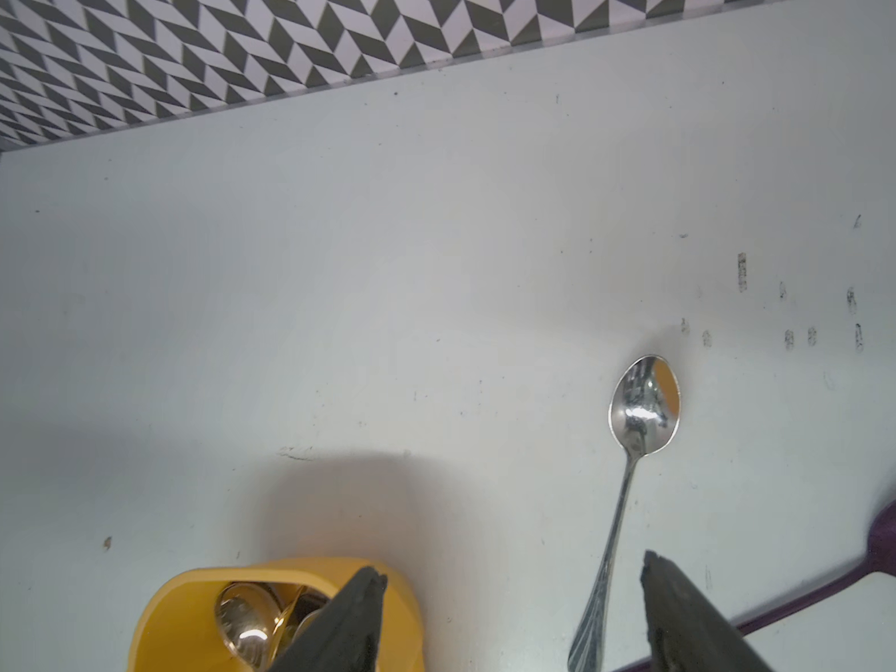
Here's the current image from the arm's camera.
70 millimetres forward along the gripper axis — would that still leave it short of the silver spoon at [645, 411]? Yep
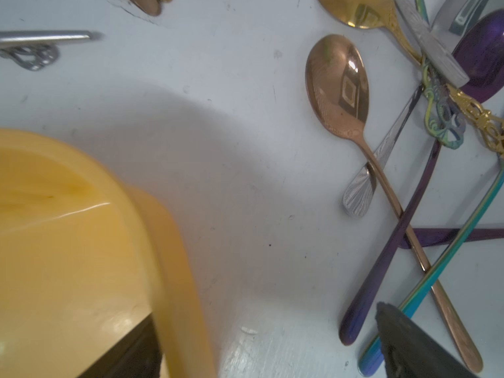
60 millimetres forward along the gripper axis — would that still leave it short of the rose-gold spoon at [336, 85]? Yep
